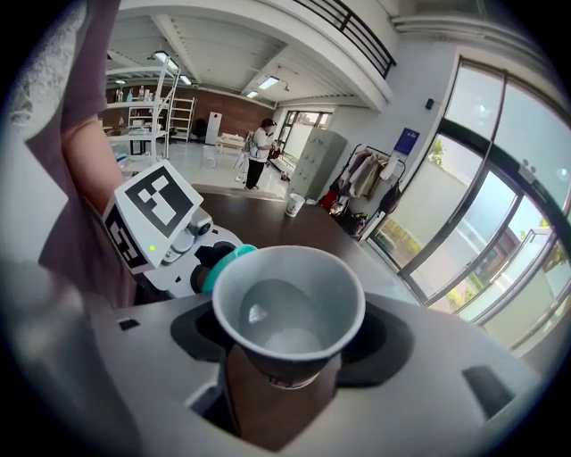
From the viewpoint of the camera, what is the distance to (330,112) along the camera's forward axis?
317.6 centimetres

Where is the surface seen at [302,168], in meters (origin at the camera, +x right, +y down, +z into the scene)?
(0.379, -1.364, 3.196)

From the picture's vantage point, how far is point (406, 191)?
6.080 feet

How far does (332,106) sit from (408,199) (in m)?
2.989

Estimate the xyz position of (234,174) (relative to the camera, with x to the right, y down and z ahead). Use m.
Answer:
(-1.544, -1.405, 3.616)

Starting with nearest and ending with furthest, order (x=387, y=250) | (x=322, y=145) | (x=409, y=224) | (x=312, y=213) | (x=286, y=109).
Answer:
1. (x=312, y=213)
2. (x=409, y=224)
3. (x=387, y=250)
4. (x=322, y=145)
5. (x=286, y=109)

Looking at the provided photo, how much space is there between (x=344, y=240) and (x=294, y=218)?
270 millimetres

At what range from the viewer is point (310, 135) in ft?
9.584

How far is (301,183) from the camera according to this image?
323.6 cm

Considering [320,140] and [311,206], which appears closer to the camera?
[311,206]

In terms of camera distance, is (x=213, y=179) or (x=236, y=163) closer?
(x=213, y=179)

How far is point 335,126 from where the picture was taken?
273.8 cm

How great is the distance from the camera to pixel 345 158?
2.595 meters

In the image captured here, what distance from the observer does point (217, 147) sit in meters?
5.126

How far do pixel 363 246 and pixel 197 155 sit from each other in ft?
18.443

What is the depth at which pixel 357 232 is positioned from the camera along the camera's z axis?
2.089 metres

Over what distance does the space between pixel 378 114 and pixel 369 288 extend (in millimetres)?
3059
